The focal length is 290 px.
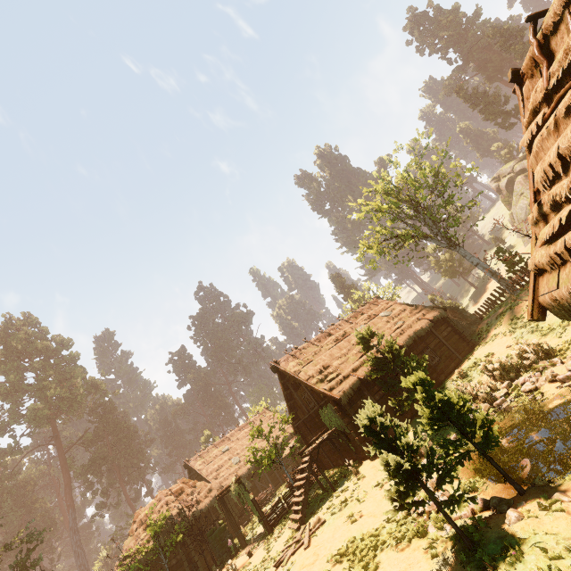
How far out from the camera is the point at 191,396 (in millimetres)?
74688

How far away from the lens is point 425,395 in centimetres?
799

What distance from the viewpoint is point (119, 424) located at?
54938 millimetres

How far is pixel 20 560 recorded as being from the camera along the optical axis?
22.8 m

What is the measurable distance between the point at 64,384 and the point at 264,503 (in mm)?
45282

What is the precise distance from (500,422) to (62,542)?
97890mm

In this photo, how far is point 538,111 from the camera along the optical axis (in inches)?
262

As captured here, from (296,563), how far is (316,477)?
5.46 metres

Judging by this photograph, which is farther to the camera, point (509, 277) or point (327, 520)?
point (509, 277)

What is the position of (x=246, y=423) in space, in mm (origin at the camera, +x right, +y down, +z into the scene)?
(-5025, 17849, 36969)

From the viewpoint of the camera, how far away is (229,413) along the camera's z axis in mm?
67375

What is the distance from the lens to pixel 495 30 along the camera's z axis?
155ft

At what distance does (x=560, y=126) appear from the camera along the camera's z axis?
18.6 ft

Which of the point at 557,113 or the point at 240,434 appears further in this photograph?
the point at 240,434

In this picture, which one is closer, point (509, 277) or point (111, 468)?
point (509, 277)

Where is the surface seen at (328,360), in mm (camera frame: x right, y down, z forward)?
(2970, 5174, 19594)

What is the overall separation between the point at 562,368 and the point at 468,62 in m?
76.9

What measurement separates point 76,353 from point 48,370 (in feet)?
16.6

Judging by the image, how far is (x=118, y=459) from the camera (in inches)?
2034

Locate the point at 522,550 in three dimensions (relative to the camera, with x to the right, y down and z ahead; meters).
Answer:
(4.68, 5.25, 5.64)

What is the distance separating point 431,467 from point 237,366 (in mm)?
73746

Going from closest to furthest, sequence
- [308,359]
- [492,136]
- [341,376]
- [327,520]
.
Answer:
[327,520] → [341,376] → [308,359] → [492,136]

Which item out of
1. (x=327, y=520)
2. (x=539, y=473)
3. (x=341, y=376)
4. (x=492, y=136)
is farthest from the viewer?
(x=492, y=136)
